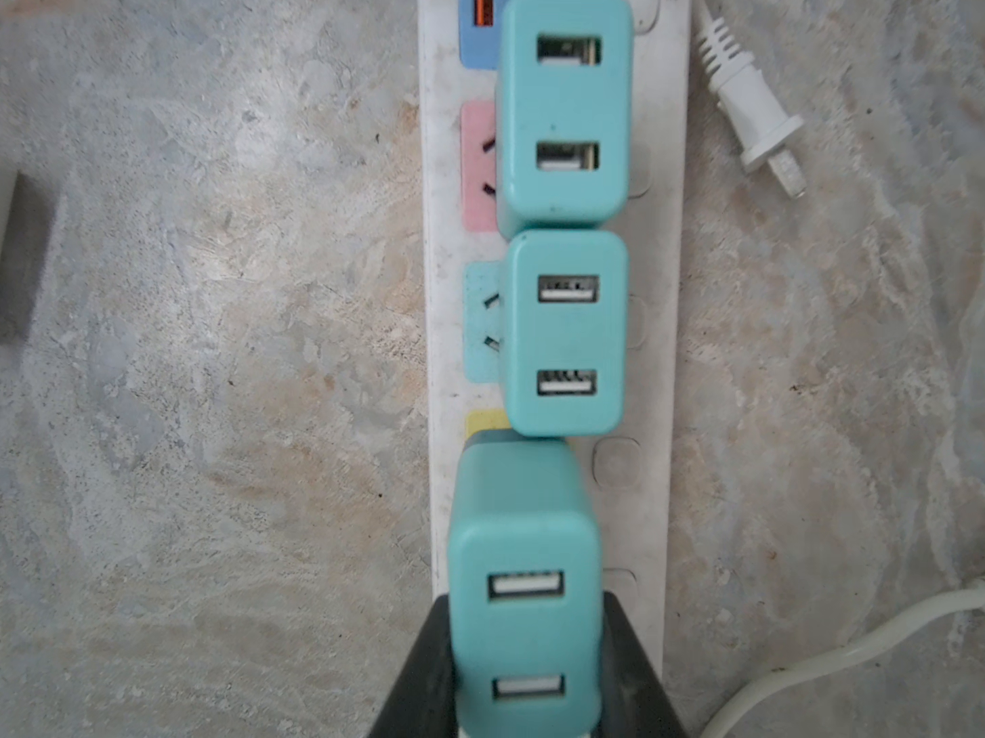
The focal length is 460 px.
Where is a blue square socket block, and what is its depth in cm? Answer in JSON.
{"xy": [521, 530], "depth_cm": 7.5}
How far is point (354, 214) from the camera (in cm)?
17.2
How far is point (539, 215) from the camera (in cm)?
9.8
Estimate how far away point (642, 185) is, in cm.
14.9
